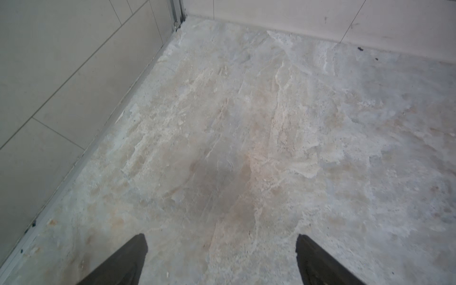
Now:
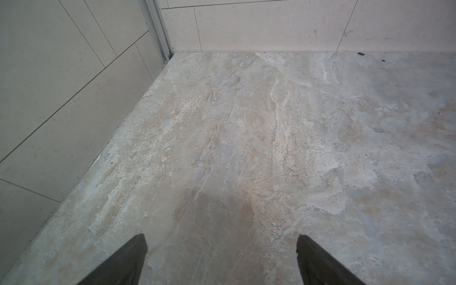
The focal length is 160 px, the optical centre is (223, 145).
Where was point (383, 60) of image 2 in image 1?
[377, 58]
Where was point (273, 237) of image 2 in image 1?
[263, 189]
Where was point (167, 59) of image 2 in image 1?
[179, 21]
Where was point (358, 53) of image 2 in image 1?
[357, 48]
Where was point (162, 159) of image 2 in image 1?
[179, 123]
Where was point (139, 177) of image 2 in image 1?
[160, 135]
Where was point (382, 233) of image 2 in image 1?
[337, 192]
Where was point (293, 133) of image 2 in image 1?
[289, 114]
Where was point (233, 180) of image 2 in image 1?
[238, 146]
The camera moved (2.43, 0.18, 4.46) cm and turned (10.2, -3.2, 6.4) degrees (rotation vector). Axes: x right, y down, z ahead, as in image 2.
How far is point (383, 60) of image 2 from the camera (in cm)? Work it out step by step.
Same point in image 1: (377, 58)
Lens distortion: small, but non-square pixels can throw off triangulation
Estimated depth ~ 27.0 cm
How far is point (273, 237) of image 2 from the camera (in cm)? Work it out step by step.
Same point in image 1: (263, 189)
Lens distortion: small, but non-square pixels can throw off triangulation
Estimated depth ~ 14.8 cm
